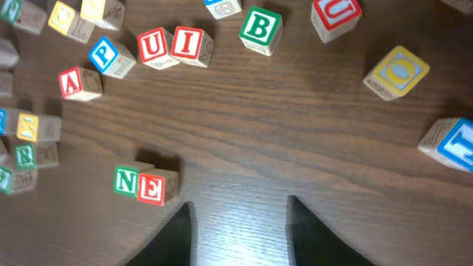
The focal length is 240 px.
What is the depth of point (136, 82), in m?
0.280
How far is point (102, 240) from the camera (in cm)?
29.5
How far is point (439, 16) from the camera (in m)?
0.203
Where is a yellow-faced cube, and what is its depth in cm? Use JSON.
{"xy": [28, 120], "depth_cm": 28.3}
